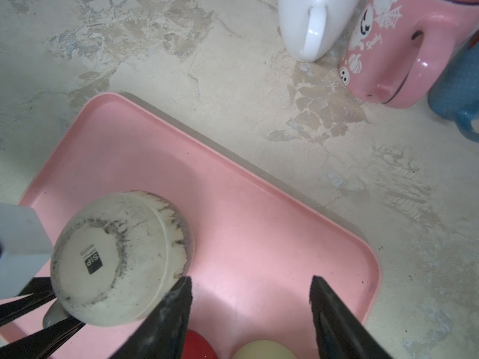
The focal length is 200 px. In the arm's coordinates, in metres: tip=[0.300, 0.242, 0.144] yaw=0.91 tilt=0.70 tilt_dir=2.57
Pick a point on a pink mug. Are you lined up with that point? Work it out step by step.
Pink mug: at (407, 34)
Spot straight below the gripper: (258, 255)
Gap right in the picture: about 0.117 m
Gap up in the picture: about 0.158 m
Picture right, in the arm's axes = (cos(yaw), sin(yaw)) = (cos(0.91), sin(0.91)) = (0.614, 0.790)
Picture up, in the arm's axes = (-sin(yaw), cos(yaw)) = (-0.790, 0.614)
Move = gap right * picture right + gap up * picture up = 0.117 * (0.614, 0.790) + 0.158 * (-0.790, 0.614) = (-0.053, 0.189) m
Goal = tip + move = (0.300, 0.242) + (-0.053, 0.189) = (0.247, 0.431) m
Distance to move = sqrt((-0.053)^2 + 0.189^2) = 0.196 m
Lined up (within 0.02 m)? 0.196 >= 0.02, so no
